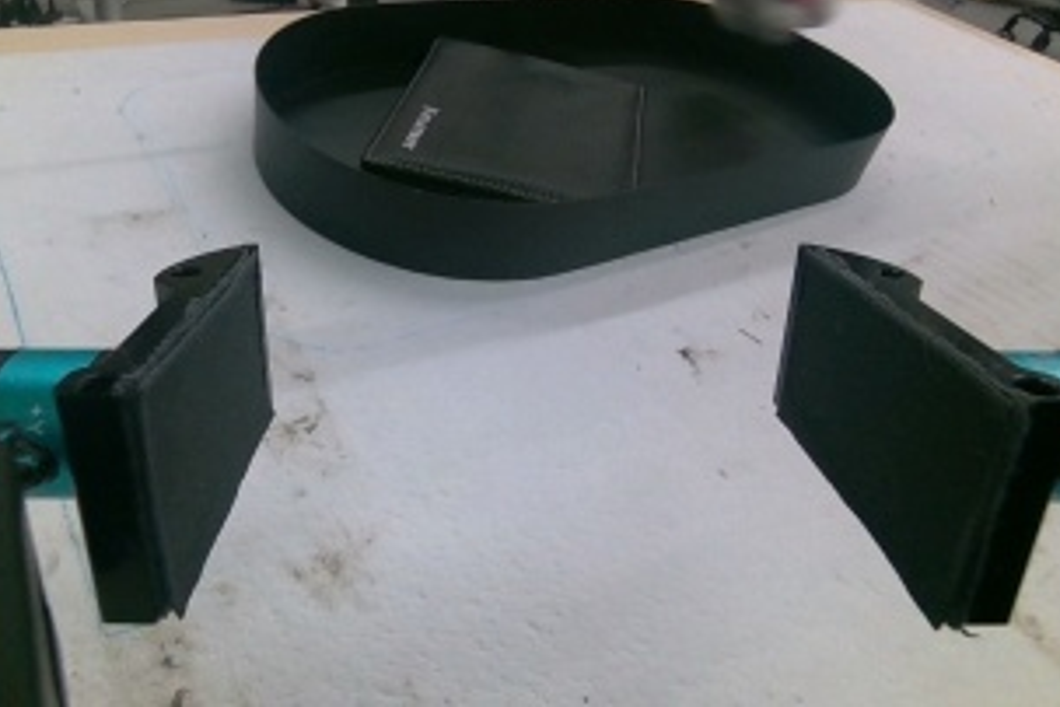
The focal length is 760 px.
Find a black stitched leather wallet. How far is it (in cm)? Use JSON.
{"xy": [512, 124], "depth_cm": 29.7}
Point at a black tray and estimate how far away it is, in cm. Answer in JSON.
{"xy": [771, 117], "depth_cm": 38.0}
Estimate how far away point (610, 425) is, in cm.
20.6
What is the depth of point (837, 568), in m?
0.182
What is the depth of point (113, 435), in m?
0.071
